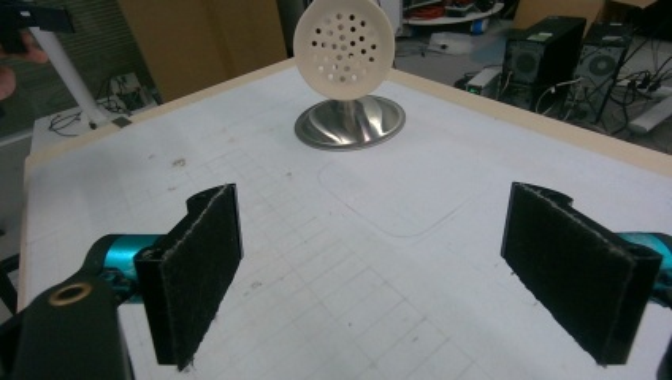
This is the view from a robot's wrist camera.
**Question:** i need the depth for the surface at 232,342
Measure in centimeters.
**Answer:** 24 cm

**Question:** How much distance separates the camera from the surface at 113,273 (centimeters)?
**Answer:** 7 cm

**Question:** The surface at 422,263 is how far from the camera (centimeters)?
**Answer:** 27 cm

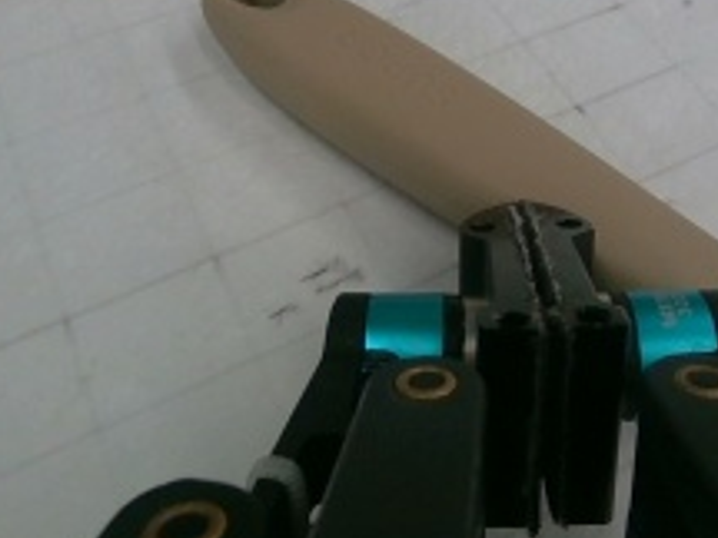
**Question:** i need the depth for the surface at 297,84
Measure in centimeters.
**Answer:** 11 cm

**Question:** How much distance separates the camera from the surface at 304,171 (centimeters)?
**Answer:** 13 cm

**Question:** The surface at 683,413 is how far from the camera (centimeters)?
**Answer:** 6 cm

